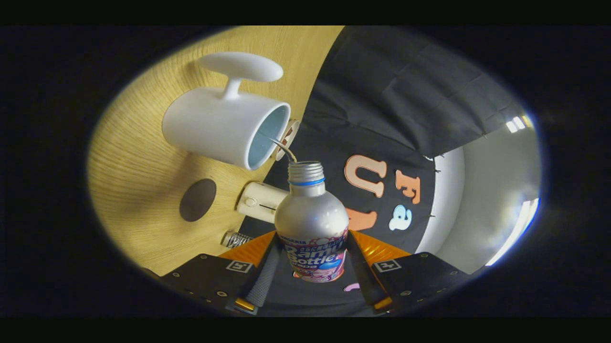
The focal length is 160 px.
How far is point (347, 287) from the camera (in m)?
0.727
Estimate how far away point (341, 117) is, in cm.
83.2
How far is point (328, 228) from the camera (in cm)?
10.9
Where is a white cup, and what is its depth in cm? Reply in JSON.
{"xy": [219, 120], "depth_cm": 8.9}
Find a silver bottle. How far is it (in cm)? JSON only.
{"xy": [310, 220], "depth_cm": 10.8}
